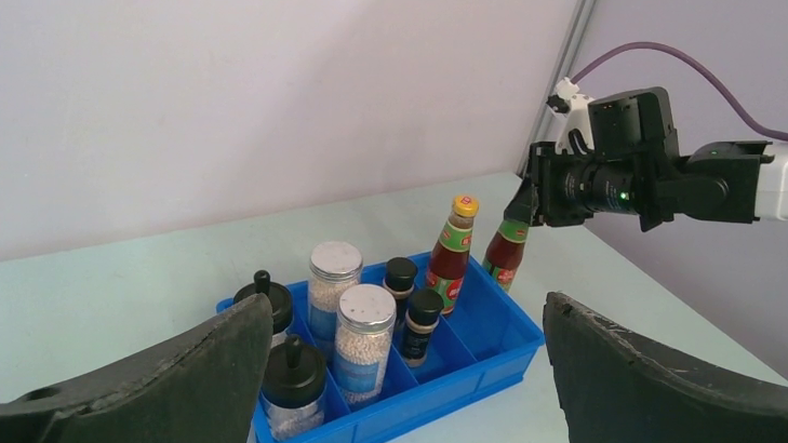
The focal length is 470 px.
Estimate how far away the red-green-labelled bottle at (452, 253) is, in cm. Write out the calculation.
Physical size ≈ 4.6 cm
Endpoints: (434, 249), (468, 258)
Apparent size = √((468 - 434)² + (258 - 249)²) = 35 px
Distance = focal length × physical size / apparent size = 470 × 4.6 / 35 = 61.8 cm
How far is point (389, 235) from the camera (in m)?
0.816
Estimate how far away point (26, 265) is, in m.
0.618
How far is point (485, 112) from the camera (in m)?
0.948
